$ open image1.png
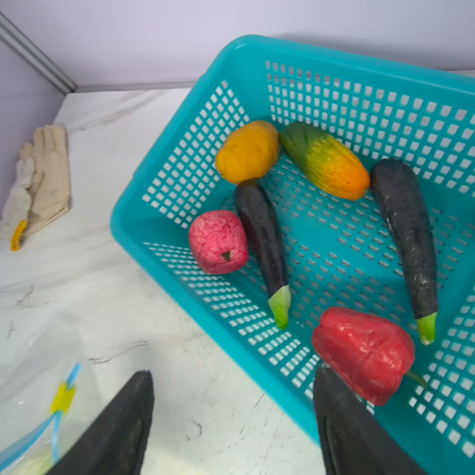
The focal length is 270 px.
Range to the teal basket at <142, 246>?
It's 0.271 meters away.
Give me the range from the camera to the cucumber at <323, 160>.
Somewhere near 0.282 meters.
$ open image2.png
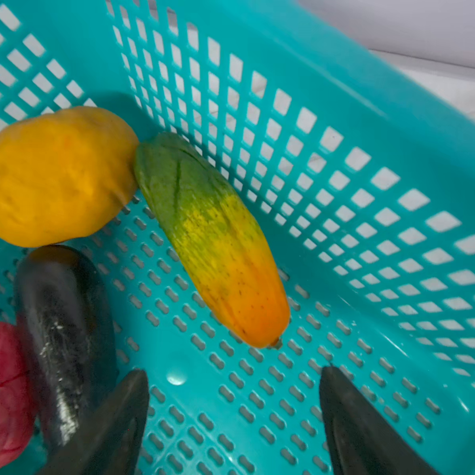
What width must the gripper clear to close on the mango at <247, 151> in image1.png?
It's about 0.081 meters across.
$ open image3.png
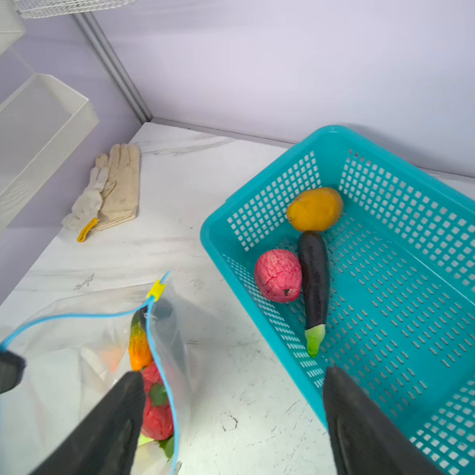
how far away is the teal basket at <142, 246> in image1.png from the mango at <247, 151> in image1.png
My estimate is 0.154 meters.
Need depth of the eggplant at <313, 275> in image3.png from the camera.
Close to 0.368 meters.
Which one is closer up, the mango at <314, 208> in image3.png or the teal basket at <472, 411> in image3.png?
The closer one is the teal basket.
